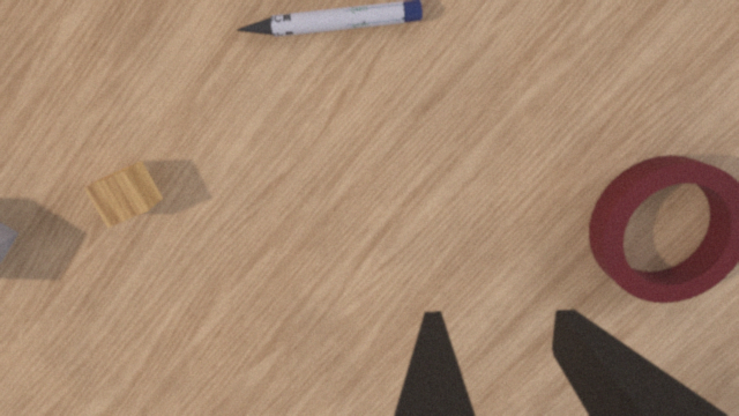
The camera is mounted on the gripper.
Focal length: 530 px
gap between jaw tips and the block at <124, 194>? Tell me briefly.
Estimated at 0.299 metres.
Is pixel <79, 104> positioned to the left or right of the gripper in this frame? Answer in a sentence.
Pretty sure it's left.
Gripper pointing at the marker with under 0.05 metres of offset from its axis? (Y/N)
N.
